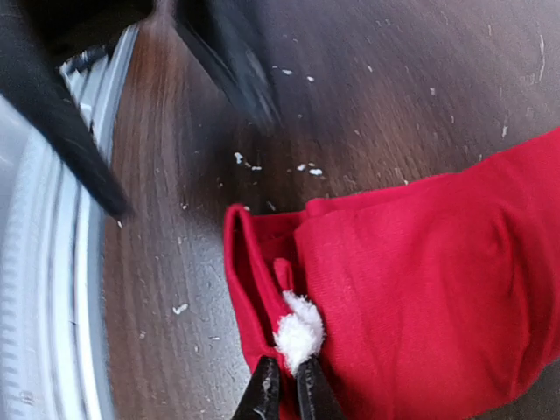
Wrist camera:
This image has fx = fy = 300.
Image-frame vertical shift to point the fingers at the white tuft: Up
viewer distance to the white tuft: 3.2 inches
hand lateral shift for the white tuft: Right 0.1 inches
